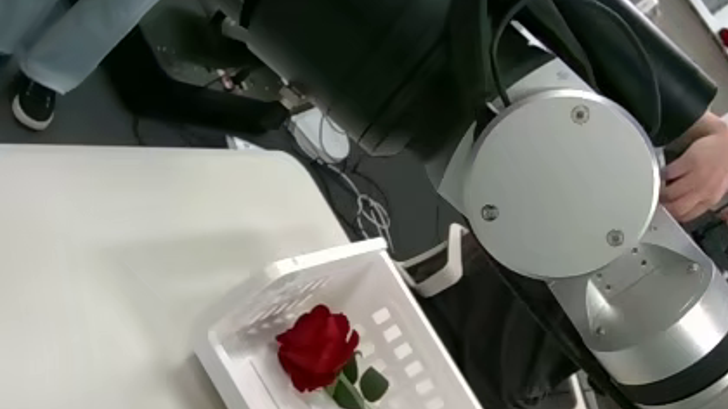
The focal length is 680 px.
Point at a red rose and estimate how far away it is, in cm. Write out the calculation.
Location: (316, 349)
Endpoints: (288, 373), (349, 322)
Apparent size = √((349 − 288)² + (373 − 322)²) = 80 px
Real size ≈ 8.3 cm
Distance from the camera = focal length × real size ÷ apparent size = 680 × 8.3 ÷ 80 = 70.6 cm
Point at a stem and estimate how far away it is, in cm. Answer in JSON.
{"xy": [364, 408], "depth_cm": 76.5}
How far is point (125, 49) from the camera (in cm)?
200.2
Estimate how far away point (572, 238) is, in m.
0.233
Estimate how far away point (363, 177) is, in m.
3.163
